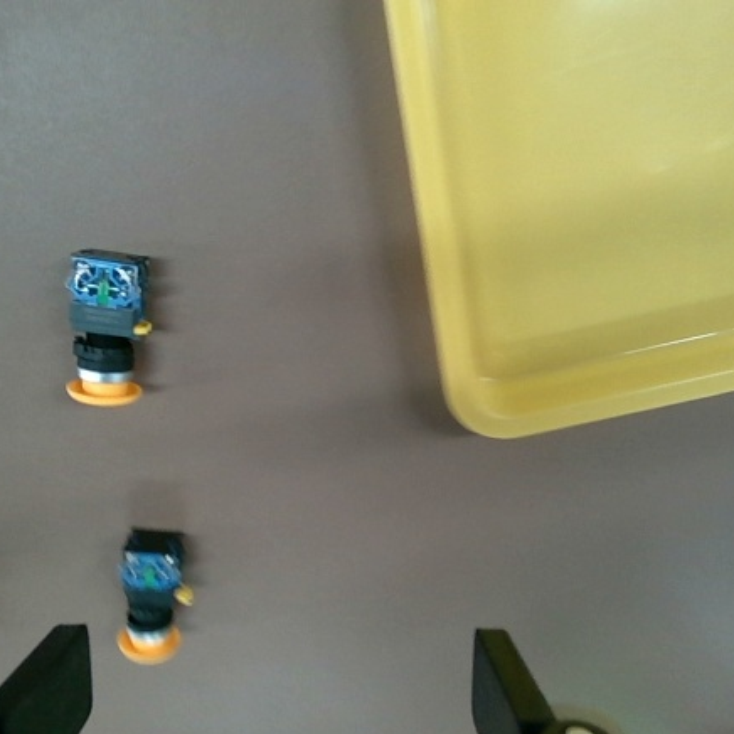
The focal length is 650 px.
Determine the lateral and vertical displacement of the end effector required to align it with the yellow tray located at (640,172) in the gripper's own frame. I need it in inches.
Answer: right by 7.0 inches / up by 6.4 inches
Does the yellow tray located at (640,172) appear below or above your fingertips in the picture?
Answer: above
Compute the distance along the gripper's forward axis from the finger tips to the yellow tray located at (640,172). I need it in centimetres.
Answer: around 20.1 centimetres
